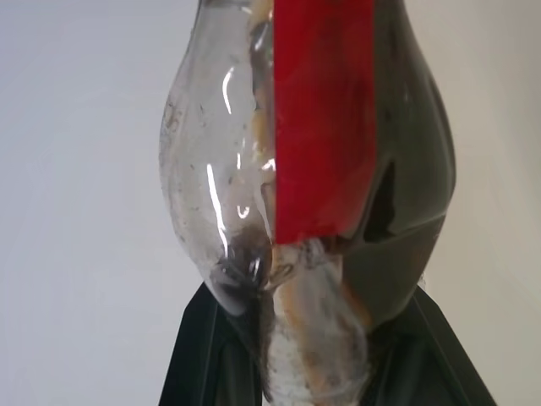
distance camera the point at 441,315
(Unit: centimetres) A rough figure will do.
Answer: It's about 7 cm away.
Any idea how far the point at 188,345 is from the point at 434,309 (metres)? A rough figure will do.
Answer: ~0.05 m
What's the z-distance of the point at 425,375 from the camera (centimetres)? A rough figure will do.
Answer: Maybe 6 cm.
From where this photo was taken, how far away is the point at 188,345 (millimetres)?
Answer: Estimated at 61 mm.
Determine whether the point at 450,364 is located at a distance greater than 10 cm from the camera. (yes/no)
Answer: No.
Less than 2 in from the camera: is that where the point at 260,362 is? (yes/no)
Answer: No.
